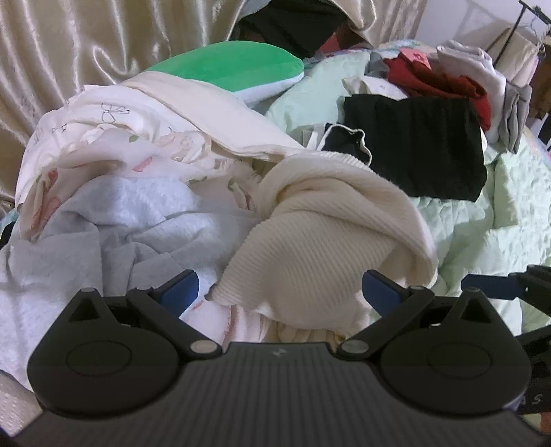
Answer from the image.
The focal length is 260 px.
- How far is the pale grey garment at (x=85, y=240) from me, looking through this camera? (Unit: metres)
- 0.147 metres
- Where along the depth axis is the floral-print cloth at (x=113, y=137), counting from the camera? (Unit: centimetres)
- 17.0 centimetres
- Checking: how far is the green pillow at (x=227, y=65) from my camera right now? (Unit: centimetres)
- 38.4 centimetres
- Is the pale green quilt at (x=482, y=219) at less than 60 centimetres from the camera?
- Yep
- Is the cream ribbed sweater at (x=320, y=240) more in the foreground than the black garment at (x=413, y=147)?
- Yep
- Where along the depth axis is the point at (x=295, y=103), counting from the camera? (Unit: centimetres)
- 41.6 centimetres
